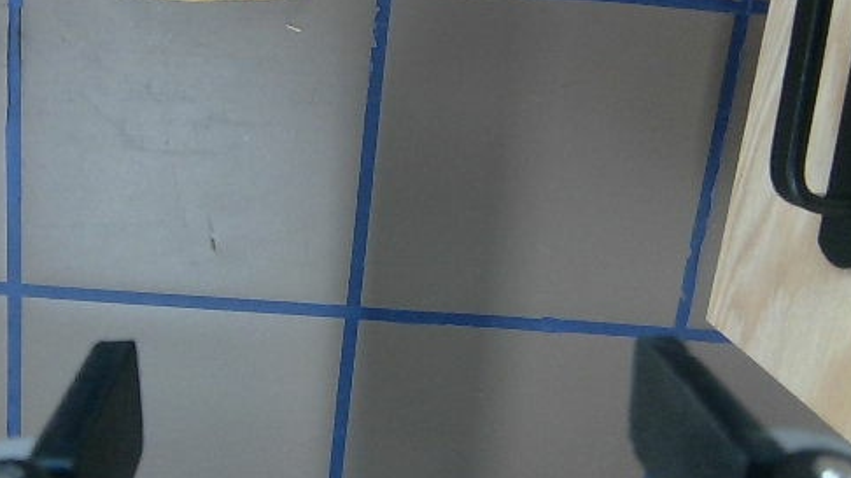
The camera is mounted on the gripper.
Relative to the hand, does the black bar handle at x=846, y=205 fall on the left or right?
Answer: right
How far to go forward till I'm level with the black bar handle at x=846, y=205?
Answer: ~156 millimeters
